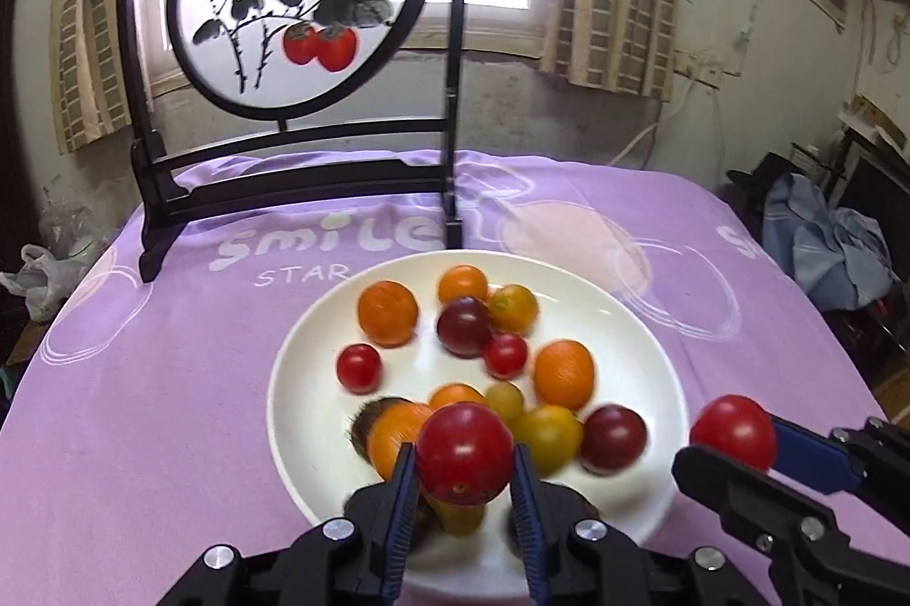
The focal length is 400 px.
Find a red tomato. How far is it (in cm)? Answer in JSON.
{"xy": [465, 452], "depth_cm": 10.4}
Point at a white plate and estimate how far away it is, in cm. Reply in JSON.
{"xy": [301, 385], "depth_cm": 23.1}
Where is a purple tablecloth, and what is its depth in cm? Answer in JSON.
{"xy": [146, 417], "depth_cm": 21.9}
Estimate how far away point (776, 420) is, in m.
0.102
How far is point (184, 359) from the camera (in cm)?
25.6
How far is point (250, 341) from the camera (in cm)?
27.2
